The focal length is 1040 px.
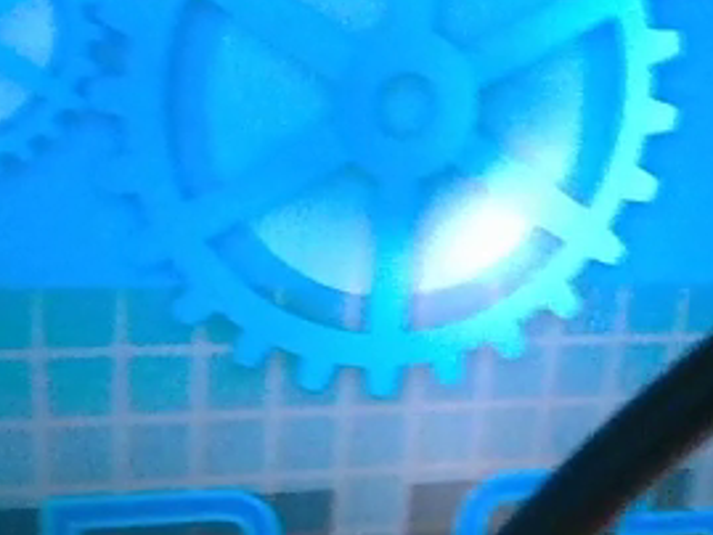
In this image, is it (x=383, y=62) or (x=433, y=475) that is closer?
(x=383, y=62)

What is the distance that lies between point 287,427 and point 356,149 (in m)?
0.142

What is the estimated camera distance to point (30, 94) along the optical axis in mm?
442

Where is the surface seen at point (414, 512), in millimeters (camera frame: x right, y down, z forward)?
(31, 132, 550)

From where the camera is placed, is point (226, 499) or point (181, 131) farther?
point (226, 499)

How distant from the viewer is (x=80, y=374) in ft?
1.572

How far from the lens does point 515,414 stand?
55.2 cm

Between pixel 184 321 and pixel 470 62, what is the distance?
0.597 feet

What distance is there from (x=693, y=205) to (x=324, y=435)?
0.745 feet

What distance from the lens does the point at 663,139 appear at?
0.533 metres

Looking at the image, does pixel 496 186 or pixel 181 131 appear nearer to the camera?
pixel 181 131

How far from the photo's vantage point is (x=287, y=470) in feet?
1.712

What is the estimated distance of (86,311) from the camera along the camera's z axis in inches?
18.58

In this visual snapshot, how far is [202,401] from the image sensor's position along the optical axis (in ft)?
1.639

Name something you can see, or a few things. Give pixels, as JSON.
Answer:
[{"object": "black cable", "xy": [674, 395]}]

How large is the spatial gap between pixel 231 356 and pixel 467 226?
13.3 cm

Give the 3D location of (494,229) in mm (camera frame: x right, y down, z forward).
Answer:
(68, -19, 520)

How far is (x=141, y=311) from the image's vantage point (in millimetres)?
480
